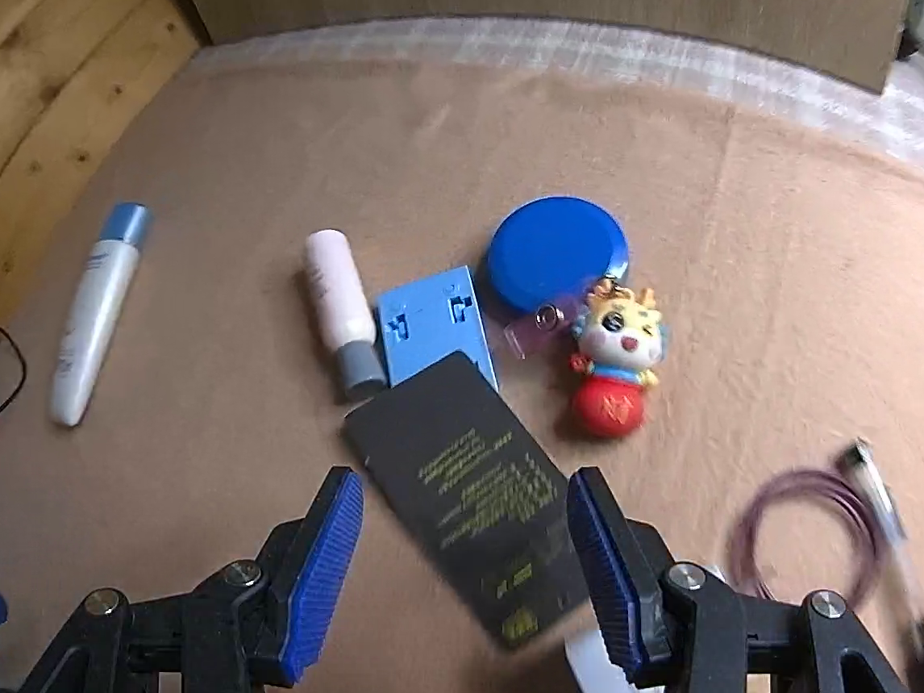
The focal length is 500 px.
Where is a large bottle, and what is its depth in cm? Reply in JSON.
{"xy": [100, 316], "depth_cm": 23.6}
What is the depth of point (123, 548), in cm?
19.3
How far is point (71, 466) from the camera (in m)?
0.227
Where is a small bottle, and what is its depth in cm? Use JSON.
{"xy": [340, 308], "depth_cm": 18.1}
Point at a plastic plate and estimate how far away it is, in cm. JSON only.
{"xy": [433, 324], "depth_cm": 17.8}
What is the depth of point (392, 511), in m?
0.164
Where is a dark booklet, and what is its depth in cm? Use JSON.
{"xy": [477, 502], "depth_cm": 15.4}
